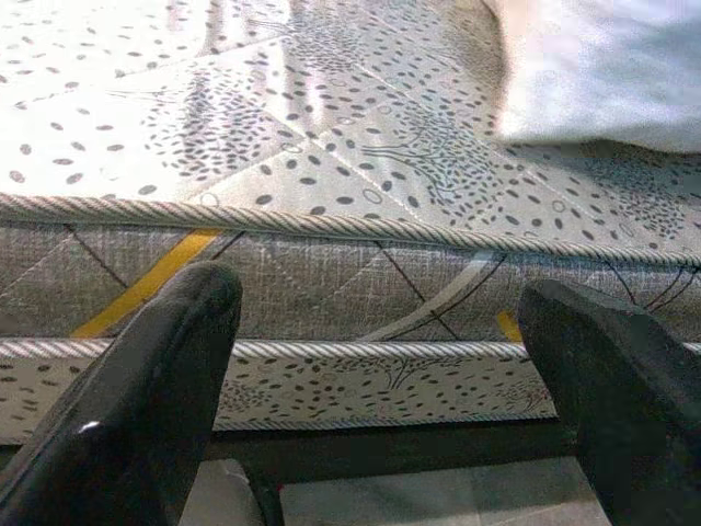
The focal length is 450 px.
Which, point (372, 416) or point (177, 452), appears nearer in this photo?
point (177, 452)

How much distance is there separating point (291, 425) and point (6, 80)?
28.2 centimetres

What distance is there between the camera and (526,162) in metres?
0.296

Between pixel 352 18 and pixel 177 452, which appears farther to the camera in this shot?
pixel 352 18

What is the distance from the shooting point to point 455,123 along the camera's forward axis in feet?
0.998

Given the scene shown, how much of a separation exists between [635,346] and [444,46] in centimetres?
38.9

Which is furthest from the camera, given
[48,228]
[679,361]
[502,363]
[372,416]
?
[372,416]

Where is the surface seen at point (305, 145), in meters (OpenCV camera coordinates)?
(-0.028, -0.065, 0.248)

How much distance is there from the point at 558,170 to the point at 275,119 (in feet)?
0.625

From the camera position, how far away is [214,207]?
0.203 meters

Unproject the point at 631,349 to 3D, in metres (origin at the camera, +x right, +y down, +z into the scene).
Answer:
(0.041, 0.013, 0.065)

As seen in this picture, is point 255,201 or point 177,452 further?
point 255,201

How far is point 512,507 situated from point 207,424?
0.587 metres

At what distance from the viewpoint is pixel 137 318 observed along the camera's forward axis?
2.85 inches

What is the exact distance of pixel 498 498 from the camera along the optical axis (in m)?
0.553

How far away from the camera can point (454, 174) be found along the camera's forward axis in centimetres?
26.4

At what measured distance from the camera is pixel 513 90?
11.55 inches

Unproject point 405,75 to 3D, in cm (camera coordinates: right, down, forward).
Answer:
(3.8, -14.1, 33.3)

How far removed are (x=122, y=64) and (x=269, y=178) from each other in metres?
0.123

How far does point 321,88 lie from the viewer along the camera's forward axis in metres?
0.291

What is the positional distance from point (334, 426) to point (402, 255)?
197 mm

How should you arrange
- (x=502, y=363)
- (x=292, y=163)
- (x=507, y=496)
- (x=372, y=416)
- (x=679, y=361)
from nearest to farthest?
1. (x=679, y=361)
2. (x=292, y=163)
3. (x=502, y=363)
4. (x=372, y=416)
5. (x=507, y=496)

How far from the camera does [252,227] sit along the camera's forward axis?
0.672ft
